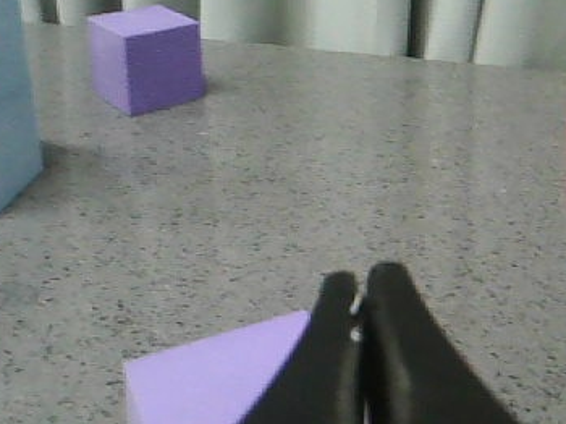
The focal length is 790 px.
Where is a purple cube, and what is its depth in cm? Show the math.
Pixel: (146, 49)
Edge pixels: (91, 65), (200, 54)
Size in pixels = sqrt((200 - 91)^2 + (65 - 54)^2) = 110 px
Actual size: about 8.1 cm
Depth = focal length * actual size / size in pixels = 790 * 8.1 / 110 = 58.2 cm
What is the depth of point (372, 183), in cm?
48.5
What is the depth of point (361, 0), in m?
0.707
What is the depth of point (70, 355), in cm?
33.7
